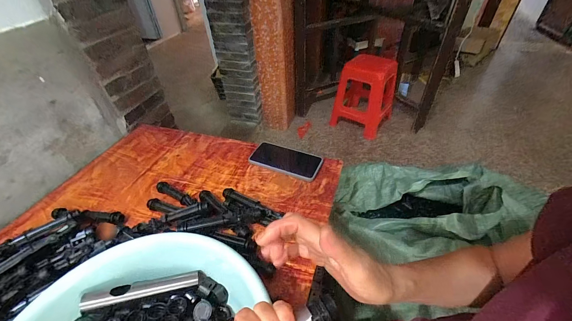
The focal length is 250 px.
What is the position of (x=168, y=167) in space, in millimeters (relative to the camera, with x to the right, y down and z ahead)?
(-281, 17, 601)

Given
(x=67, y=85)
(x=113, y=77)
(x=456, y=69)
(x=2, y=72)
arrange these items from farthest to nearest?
(x=456, y=69) → (x=113, y=77) → (x=67, y=85) → (x=2, y=72)

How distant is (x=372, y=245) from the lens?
2.178 ft

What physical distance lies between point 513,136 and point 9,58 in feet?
7.324

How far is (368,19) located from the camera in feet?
5.380

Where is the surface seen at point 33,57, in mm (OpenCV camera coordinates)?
(-501, -205, 502)

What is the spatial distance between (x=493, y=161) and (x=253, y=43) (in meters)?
1.558

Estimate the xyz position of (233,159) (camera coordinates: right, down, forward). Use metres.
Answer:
(-0.129, -0.002, 0.615)

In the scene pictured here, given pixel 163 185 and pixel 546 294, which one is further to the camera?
pixel 163 185

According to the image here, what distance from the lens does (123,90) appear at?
0.743 meters

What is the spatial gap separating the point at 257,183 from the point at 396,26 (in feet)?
6.839

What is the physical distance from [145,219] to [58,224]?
14.1 cm

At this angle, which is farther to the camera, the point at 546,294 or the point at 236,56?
the point at 236,56

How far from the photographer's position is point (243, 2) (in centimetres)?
129.7

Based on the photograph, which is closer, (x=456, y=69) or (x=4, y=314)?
(x=4, y=314)

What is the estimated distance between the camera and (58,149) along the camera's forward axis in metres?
0.572

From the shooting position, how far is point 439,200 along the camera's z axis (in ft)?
2.539

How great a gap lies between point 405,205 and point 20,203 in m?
0.974

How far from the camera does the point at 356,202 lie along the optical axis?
2.599 ft

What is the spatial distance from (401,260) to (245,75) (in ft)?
4.241

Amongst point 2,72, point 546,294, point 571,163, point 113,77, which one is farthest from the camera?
point 571,163

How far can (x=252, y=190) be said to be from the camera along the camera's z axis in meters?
0.542

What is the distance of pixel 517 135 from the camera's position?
1572 millimetres
